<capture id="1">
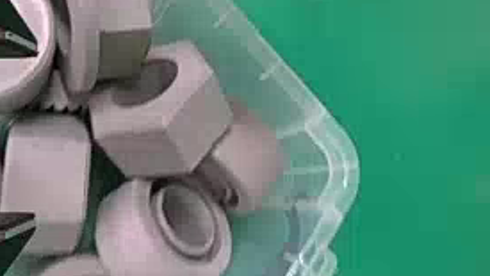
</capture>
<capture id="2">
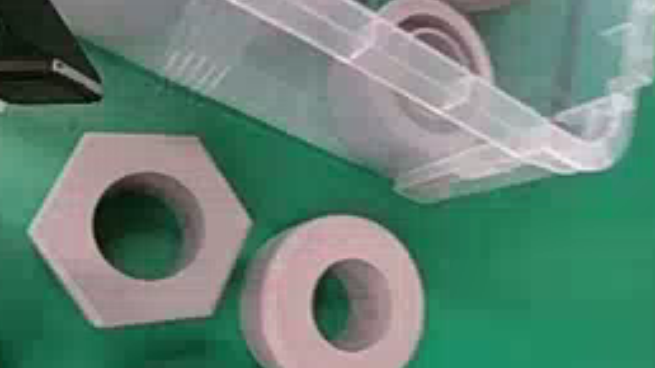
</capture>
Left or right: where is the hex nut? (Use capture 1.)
left

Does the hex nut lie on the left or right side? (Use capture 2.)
left

